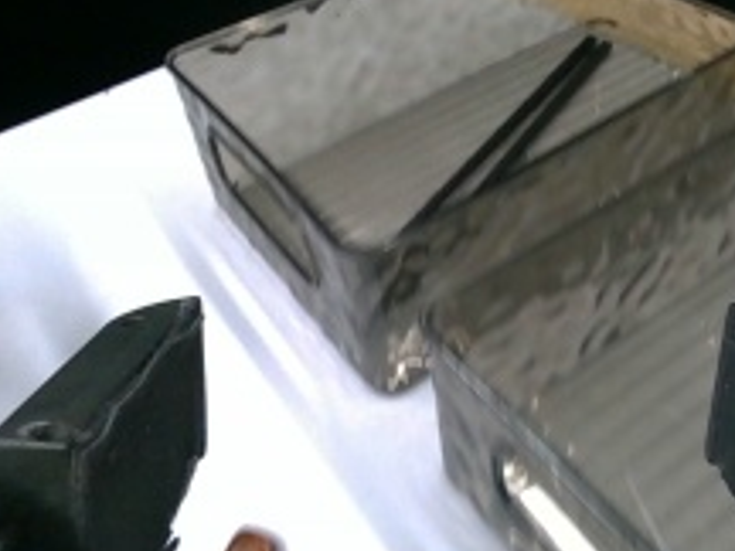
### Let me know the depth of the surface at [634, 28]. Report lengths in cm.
41.7cm

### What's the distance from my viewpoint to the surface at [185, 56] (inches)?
12.3in

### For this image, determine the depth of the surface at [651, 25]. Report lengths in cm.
40.8cm

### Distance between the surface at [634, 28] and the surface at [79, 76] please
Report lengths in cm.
36.4cm

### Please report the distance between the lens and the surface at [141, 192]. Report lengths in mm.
381mm

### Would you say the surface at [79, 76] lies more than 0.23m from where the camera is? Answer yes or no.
Yes

